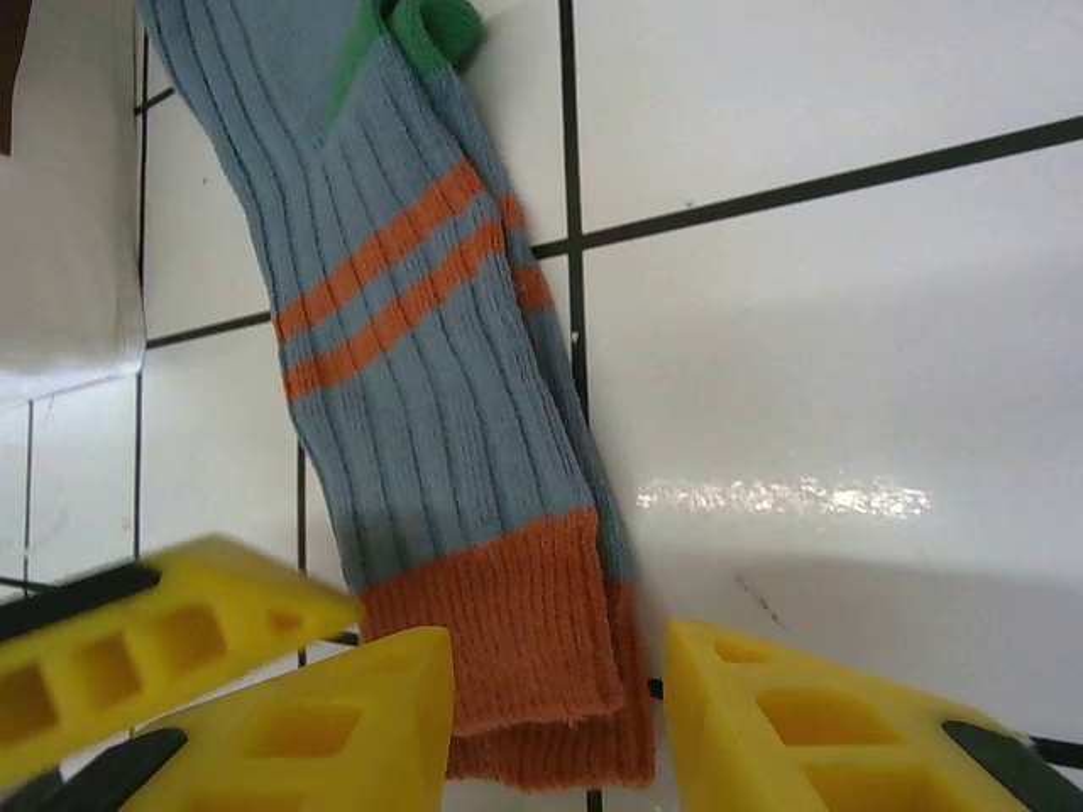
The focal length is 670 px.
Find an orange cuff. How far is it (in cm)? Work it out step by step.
Location: (525, 652)
Edge pixels: (477, 548), (503, 726)
Size in the image = sqrt((503 - 477)^2 + (726 - 548)^2) = 180 px
Real size: about 4.0 cm
Depth = focal length * real size / size in the image = 670 * 4.0 / 180 = 14.9 cm
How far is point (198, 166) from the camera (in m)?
0.248
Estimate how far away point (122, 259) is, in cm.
26.2
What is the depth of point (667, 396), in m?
0.144
